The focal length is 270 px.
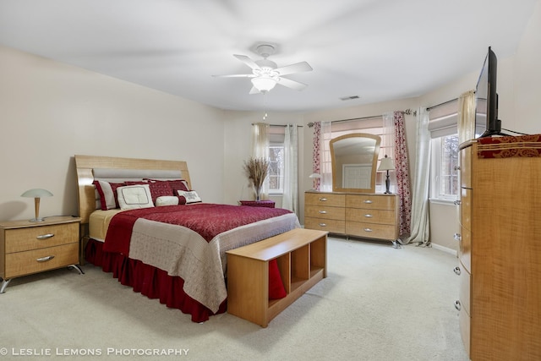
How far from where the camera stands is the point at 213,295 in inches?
81.8

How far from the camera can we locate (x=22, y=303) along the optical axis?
233 cm

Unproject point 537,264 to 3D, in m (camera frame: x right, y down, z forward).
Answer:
(1.30, 0.41, 1.32)

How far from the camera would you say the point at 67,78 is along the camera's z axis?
3.38 meters

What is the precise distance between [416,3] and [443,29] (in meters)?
0.59

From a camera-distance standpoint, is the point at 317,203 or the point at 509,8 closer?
the point at 509,8

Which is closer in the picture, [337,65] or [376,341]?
[376,341]

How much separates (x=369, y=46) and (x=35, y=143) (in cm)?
391

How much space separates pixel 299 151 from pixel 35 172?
14.3 feet

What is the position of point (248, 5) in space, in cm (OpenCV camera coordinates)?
(-18, -141, 219)

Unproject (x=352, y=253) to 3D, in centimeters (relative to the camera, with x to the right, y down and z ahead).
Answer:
(120, 106, 394)

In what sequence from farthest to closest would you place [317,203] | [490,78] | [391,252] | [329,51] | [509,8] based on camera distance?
1. [317,203]
2. [391,252]
3. [329,51]
4. [509,8]
5. [490,78]

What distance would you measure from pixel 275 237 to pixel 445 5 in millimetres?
2479

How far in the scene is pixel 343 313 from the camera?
220 cm

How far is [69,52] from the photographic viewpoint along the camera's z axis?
305cm

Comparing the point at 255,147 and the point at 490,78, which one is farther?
the point at 255,147

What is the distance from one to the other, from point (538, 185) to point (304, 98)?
382 cm

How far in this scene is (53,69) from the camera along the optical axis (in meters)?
3.27

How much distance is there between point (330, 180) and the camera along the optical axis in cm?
545

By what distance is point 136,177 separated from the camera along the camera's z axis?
13.1 feet

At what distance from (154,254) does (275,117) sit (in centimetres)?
410

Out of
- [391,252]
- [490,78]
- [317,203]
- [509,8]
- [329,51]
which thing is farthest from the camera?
[317,203]

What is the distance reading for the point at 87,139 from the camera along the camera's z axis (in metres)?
3.61
